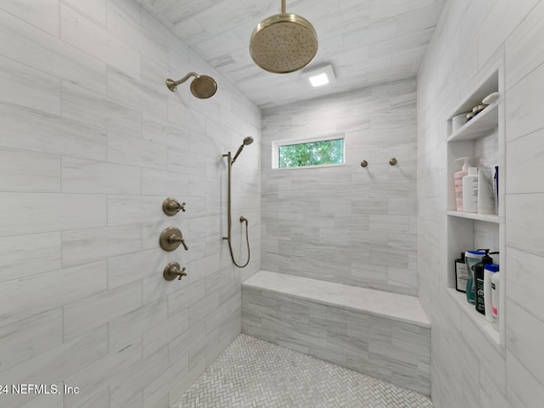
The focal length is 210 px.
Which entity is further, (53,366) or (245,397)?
(245,397)

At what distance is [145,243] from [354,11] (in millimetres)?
1743

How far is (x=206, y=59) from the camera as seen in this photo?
1593mm

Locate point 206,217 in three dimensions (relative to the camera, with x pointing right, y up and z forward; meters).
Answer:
(-0.49, -0.10, 1.60)

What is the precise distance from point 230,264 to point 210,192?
0.67 m

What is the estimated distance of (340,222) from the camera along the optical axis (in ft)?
6.51

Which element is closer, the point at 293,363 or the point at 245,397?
the point at 245,397

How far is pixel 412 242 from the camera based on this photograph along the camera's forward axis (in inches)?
68.1

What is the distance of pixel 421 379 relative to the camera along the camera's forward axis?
4.49 feet

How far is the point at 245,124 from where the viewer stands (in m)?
2.05

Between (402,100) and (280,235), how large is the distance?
168cm

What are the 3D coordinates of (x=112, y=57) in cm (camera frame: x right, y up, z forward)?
(-77, 71, 103)

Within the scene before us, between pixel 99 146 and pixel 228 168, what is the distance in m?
0.92

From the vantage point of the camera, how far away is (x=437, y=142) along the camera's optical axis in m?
1.23

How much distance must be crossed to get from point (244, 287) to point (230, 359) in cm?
55

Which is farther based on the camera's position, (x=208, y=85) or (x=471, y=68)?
(x=208, y=85)

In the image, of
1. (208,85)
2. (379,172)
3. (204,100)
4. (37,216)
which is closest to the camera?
(37,216)

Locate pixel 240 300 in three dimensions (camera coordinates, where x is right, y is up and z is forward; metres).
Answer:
(-0.29, -0.91, 1.97)

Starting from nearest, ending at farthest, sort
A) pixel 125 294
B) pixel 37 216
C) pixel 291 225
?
pixel 37 216, pixel 125 294, pixel 291 225

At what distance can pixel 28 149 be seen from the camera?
0.78 meters

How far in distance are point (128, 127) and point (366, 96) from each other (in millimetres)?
1882

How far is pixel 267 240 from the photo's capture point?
231 cm

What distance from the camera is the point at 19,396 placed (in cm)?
76
